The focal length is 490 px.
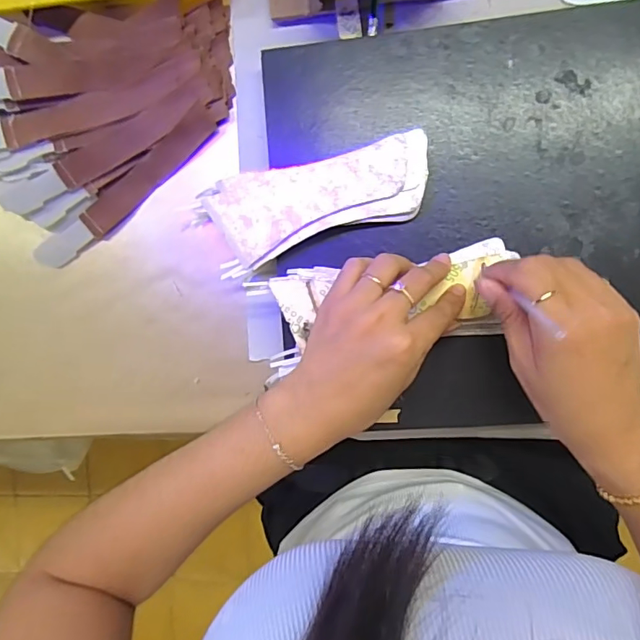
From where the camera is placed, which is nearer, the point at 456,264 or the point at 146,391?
the point at 456,264

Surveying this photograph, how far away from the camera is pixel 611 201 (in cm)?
34.2

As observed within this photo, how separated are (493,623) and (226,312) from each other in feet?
0.955

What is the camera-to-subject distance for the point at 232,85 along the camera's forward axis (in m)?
0.400

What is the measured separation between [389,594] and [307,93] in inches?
13.41

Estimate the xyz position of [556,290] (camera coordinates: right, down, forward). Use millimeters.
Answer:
(130, -17, 260)

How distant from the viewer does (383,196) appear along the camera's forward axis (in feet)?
1.157

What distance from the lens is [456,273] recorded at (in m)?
0.342

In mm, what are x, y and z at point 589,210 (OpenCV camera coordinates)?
(198, -81, 344)

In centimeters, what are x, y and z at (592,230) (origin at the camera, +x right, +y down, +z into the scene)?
(20.1, -6.7, 34.5)

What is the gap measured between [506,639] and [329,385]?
149 millimetres

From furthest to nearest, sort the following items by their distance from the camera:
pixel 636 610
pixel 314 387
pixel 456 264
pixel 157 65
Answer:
pixel 157 65, pixel 456 264, pixel 314 387, pixel 636 610

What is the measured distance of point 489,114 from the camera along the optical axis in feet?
1.146

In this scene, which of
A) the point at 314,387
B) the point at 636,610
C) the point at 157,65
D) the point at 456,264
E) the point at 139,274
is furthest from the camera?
the point at 139,274

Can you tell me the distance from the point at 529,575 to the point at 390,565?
66 millimetres

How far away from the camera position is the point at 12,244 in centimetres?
44.0

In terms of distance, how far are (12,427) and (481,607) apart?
0.424 m

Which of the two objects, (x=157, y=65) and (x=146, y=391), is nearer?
(x=157, y=65)

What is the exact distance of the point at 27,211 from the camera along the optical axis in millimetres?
410

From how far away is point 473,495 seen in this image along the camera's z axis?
1.194 feet

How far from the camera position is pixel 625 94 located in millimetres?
333

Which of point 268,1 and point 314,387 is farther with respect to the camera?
point 268,1

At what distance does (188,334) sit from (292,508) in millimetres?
197
